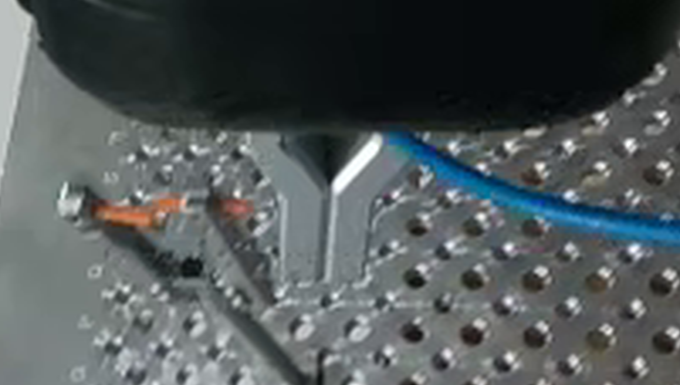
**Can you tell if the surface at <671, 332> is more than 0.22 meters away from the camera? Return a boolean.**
True

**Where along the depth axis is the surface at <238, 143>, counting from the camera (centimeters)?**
39.6 centimeters.

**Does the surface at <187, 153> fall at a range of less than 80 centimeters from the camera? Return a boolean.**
True

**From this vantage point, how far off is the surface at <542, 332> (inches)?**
13.9 inches from the camera.

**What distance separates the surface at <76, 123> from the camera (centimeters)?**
The surface at <76, 123> sits about 41.6 centimeters away.

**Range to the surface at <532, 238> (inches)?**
The camera is 14.4 inches from the surface at <532, 238>.

